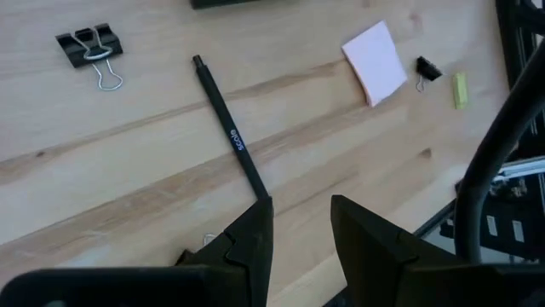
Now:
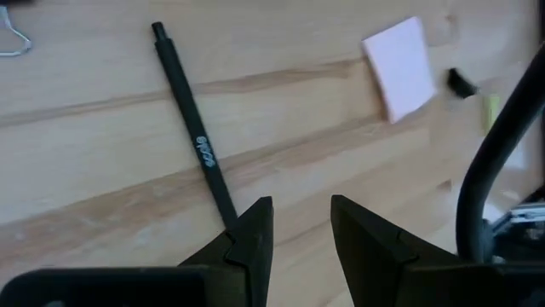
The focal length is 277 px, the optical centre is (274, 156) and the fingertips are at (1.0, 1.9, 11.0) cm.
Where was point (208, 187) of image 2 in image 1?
[240, 165]
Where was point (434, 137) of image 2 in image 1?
[410, 114]
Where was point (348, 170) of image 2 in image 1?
[342, 146]
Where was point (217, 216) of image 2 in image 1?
[249, 185]
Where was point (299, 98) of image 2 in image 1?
[298, 95]
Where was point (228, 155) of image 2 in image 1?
[252, 142]
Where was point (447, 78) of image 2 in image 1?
[415, 66]
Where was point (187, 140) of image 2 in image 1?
[223, 133]
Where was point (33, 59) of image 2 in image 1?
[124, 90]
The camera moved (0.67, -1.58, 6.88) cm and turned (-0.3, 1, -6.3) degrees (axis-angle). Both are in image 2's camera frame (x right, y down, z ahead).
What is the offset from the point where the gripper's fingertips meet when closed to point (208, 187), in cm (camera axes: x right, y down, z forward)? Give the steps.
Match in image 1: (240, 165)
Lens distortion: small
Without the rotation = (240, 165) rotated by (0.3, -1, 6.3) degrees = (234, 160)
Shift in y = 160 - 187 = -27 px
Pixels from centre = 160 - 156 = 4 px
Depth = (focal length * move down - pixels from centre * move ahead) / shift = (277 * (-1.58) - 4 * 6.88) / (-27) = (-437.66 - 27.52) / (-27) = -465.18 / (-27) = 17.2 cm
Right of the camera = (x - centre x) * depth / focal length = (208 - 274) * 17.2 / 277 = -4.1 cm
Down from the camera = (y - centre y) * depth / focal length = (187 - 156) * 17.2 / 277 = 1.9 cm
From the fingertips = (right, down, depth) - fingertips = (-4.1, 1.9, 17.2) - (1.0, 1.9, 11.0) = (-5.1, 0.0, 6.2) cm
If I closed now, would that point be between the fingertips? no
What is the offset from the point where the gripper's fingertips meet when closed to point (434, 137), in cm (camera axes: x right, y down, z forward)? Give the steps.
Match in image 1: (410, 114)
Lens distortion: small
Without the rotation = (410, 114) rotated by (0.3, -1, 6.3) degrees = (408, 128)
Shift in x = 408 - 434 = -26 px
Pixels from centre = 408 - 274 = 134 px
Depth = (focal length * move right - pixels from centre * move ahead) / shift = (277 * 0.67 - 134 * 6.88) / (-26) = (185.59 - 921.92) / (-26) = -736.33 / (-26) = 28.3 cm
Right of the camera ~ 16.5 cm
Down from the camera ~ -1.9 cm
From the fingertips = (right, down, depth) - fingertips = (16.5, -1.9, 28.3) - (1.0, 1.9, 11.0) = (15.5, -3.8, 17.3) cm
If I closed now, would that point be between the fingertips? no
